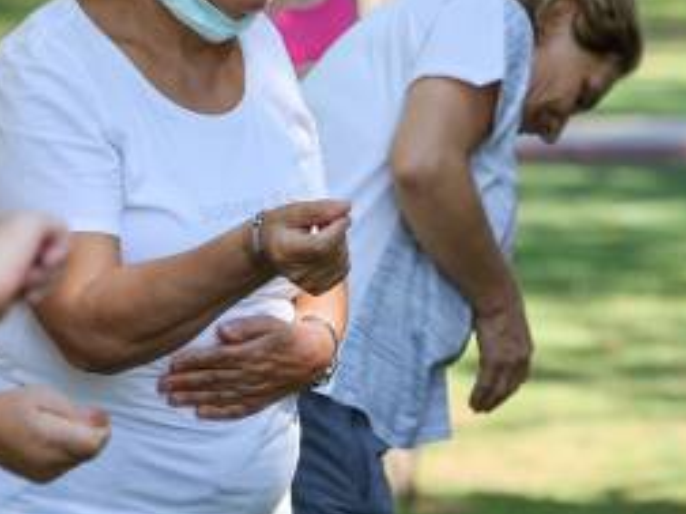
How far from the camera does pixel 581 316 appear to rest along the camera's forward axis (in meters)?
18.6

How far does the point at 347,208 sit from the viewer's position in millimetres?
5420

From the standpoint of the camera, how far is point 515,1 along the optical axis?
6944mm

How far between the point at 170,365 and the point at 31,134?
0.35 meters

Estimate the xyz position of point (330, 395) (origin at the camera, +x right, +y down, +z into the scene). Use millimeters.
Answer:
(-19, 215, 6930)

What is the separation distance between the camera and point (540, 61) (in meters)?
7.05

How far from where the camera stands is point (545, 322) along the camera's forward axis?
1833 centimetres

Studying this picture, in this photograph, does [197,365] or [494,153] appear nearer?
[197,365]

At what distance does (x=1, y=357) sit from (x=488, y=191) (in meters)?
1.50

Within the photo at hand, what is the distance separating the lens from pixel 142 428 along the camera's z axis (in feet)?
18.8

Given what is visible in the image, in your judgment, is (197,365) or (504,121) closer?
(197,365)

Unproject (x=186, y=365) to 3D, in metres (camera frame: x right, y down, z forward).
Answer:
(-0.20, 0.14, 5.73)

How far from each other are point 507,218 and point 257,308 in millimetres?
1347

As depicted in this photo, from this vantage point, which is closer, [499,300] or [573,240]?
[499,300]

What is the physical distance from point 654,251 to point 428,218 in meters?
14.5

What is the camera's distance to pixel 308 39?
312 inches

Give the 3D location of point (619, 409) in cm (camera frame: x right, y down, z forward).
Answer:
(96, 53, 1548)

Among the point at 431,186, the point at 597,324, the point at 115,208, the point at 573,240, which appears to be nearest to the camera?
the point at 115,208

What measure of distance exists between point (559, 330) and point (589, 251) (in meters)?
3.23

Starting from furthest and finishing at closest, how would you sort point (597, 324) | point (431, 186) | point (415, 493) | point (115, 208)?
point (597, 324)
point (415, 493)
point (431, 186)
point (115, 208)

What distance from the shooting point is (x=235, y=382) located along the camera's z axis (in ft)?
18.9

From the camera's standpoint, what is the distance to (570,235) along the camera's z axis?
22053 mm

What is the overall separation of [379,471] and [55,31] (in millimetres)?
1367
